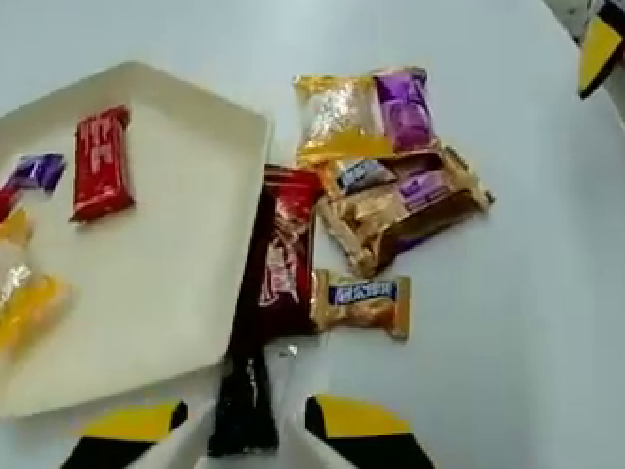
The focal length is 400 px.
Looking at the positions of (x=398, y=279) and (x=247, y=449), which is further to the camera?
(x=398, y=279)

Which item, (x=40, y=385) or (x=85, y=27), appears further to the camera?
(x=85, y=27)

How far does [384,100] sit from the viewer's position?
22.2 cm

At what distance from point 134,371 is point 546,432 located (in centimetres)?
18.4

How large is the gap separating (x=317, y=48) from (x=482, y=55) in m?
0.135

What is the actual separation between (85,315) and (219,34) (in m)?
0.234

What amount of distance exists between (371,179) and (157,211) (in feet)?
0.353

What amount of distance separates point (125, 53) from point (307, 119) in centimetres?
17.7

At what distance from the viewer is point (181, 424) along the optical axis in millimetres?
88

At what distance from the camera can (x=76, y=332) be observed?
15.2 cm

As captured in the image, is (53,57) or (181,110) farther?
(53,57)

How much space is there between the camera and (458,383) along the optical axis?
154 mm

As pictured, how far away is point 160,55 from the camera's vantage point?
0.266 metres

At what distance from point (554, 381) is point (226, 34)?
1.030 feet

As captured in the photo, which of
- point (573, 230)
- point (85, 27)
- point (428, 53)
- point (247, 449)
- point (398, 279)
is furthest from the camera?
point (85, 27)

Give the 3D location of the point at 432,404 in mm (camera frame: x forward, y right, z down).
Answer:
(149, 52, 69)

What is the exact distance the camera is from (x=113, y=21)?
30.4cm

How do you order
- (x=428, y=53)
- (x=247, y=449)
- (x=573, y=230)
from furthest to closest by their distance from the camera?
1. (x=428, y=53)
2. (x=573, y=230)
3. (x=247, y=449)

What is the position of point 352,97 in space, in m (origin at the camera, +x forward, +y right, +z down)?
(0.219, 0.025, -0.078)

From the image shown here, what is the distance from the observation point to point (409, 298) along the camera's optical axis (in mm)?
169

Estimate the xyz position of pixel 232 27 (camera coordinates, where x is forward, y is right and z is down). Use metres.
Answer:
(0.286, -0.059, -0.168)

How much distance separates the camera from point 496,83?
25.6 centimetres

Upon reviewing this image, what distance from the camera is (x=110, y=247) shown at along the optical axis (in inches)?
6.87
